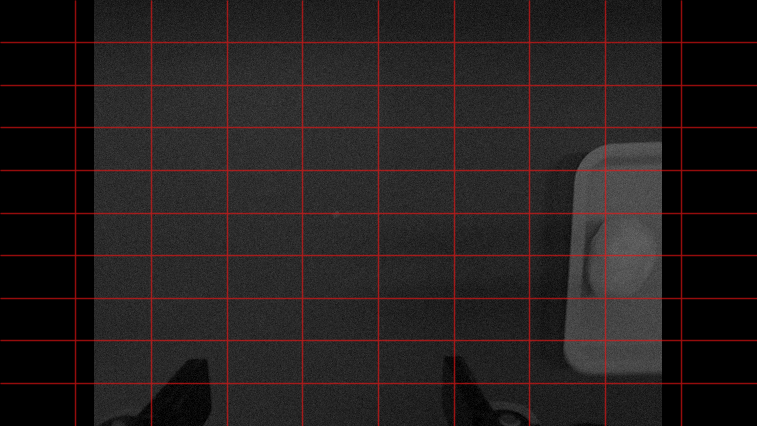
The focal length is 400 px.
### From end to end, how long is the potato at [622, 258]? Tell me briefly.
Best guess, 0.086 m.

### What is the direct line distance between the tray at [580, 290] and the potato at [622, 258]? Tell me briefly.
Straight line: 0.058 m.

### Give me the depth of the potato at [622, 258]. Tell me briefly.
Close to 0.400 m.

